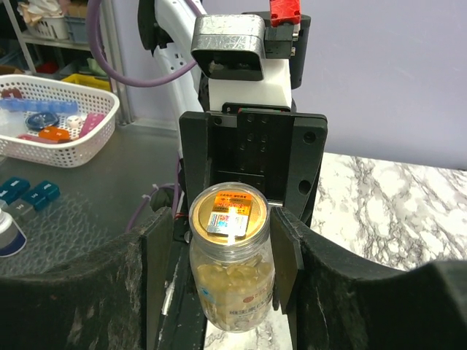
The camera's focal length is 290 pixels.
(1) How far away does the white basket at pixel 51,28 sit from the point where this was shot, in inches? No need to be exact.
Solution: 77 in
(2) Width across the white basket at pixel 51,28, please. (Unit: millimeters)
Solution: 152 mm
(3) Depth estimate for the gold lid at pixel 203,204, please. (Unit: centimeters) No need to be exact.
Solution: 15 cm
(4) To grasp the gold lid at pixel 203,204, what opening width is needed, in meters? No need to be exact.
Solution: 0.04 m
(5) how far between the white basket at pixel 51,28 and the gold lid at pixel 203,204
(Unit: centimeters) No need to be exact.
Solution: 244 cm
